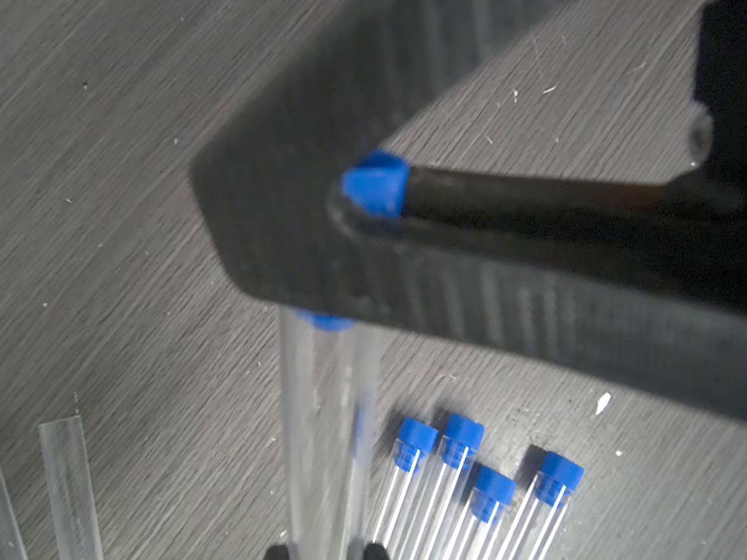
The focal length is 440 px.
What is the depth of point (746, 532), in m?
0.206
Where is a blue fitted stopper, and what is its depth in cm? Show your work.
Pixel: (563, 473)
Opposite edges: (545, 504), (567, 459)
Size in the image = √((567 - 545)² + (504 - 459)²) = 50 px
Real size ≈ 2.1 cm
Depth = focal length · real size / size in the image = 440 · 2.1 / 50 = 18.5 cm
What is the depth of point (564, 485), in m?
0.188
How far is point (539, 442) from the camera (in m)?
0.202
